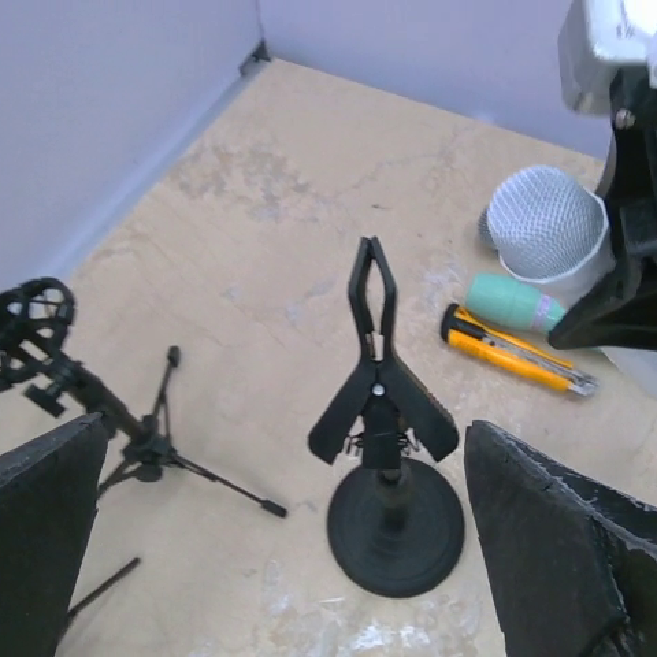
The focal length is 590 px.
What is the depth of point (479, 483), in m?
0.133
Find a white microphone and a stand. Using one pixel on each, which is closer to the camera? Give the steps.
White microphone: pixel (544, 226), depth: about 25.0 cm
Stand: pixel (394, 509), depth: about 46.0 cm
Comparison: 25.0 < 46.0
Answer: white microphone
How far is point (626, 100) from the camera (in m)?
0.175
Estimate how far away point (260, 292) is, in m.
0.605
